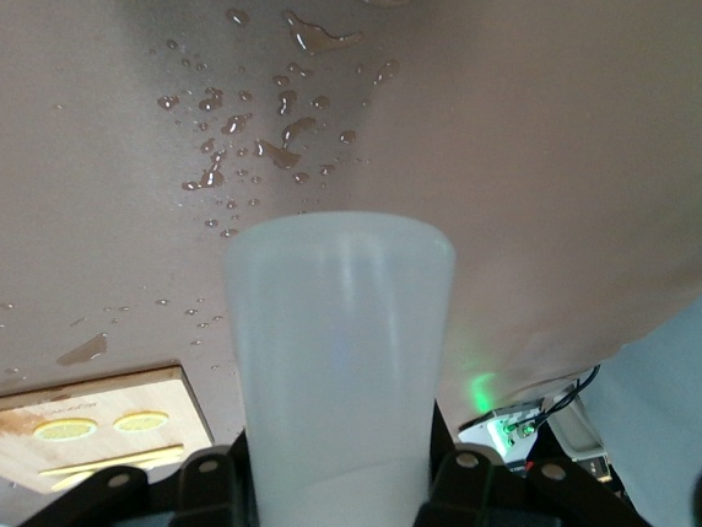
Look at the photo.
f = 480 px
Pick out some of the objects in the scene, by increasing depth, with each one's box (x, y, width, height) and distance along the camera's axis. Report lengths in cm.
1. lemon slice: [33, 418, 64, 24], 52.3 cm
2. lemon slice: [113, 412, 55, 20], 55.4 cm
3. white electronic device: [458, 403, 83, 63], 117.6 cm

